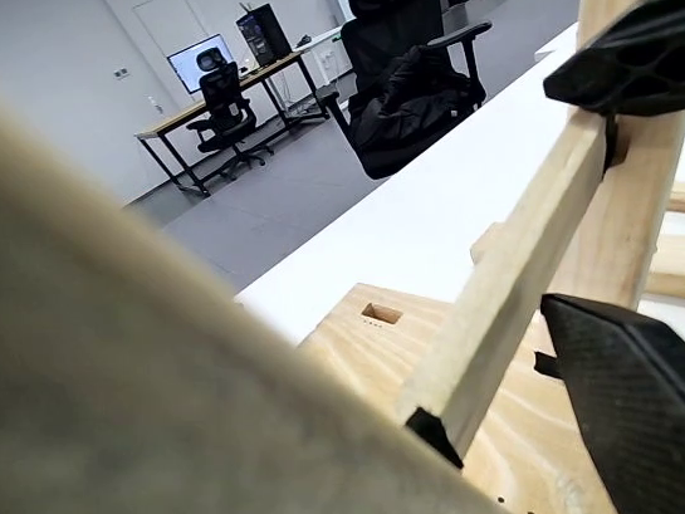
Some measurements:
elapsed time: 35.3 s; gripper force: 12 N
> Need depth of the point at column 78, row 489 from the camera.
I'd say 0.034 m.
> Along the viewing direction, how far away is the point at column 28, row 246?
The depth is 0.033 m.
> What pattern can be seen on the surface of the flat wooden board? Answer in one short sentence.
It has a pale, wavy wood grain.
> For the crossbar seen at column 519, row 287 and the point at column 352, row 275, which is farther from the camera?
The point at column 352, row 275 is more distant.
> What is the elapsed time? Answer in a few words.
35.3 s
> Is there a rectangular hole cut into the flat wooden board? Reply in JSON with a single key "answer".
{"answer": "yes"}
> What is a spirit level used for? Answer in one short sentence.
It is used to check whether a surface is level or upright.
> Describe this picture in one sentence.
Black gripper fingers are next to pale wooden parts on a white table, with office chairs and a computer desk in the room behind.
> Along the viewing direction, how far away is the point at column 580, row 96?
Roughly 0.110 m from the viewpoint.
